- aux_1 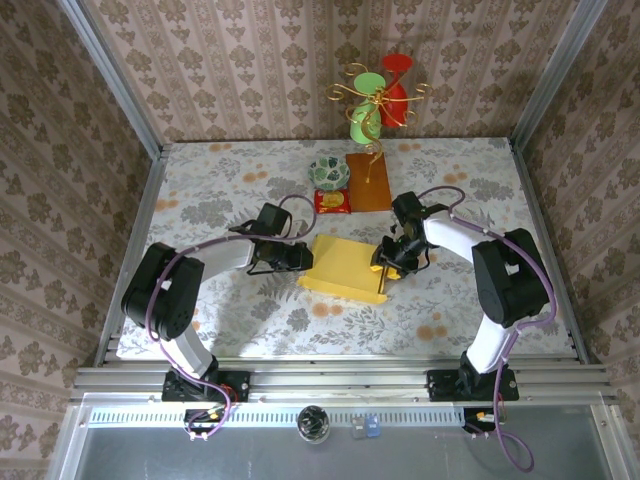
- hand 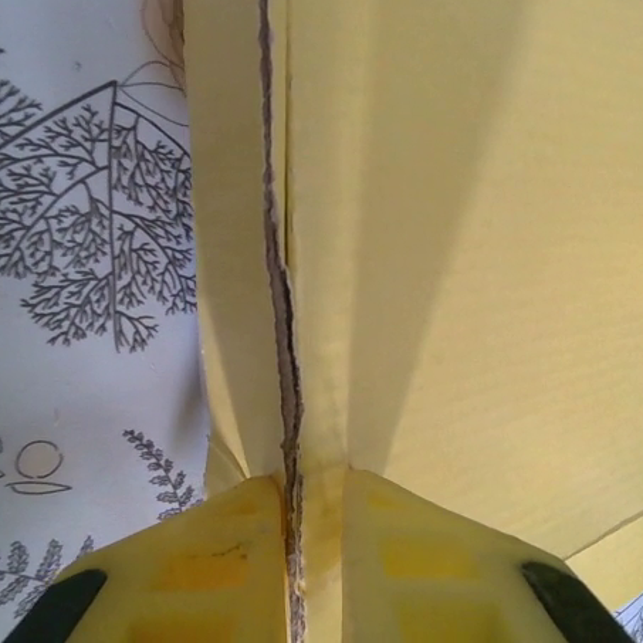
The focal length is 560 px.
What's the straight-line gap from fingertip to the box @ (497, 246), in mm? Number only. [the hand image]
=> 59
